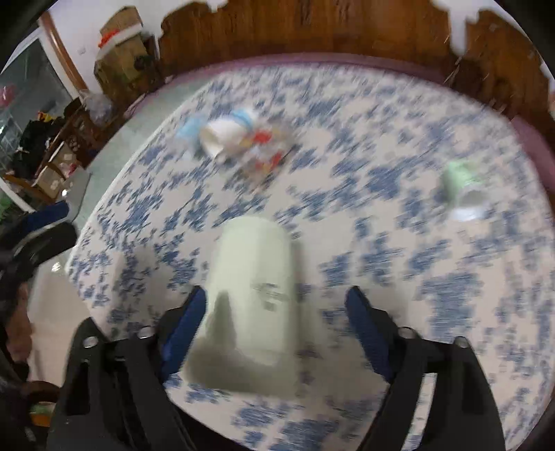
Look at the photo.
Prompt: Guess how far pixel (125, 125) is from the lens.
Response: 63.5 centimetres

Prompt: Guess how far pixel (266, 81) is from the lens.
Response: 47.9 centimetres

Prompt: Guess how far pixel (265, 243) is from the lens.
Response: 16.4 centimetres

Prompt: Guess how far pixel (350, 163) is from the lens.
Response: 27.2 centimetres

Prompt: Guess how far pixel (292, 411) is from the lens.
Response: 14.6 centimetres

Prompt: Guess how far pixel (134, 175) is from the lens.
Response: 38.1 centimetres

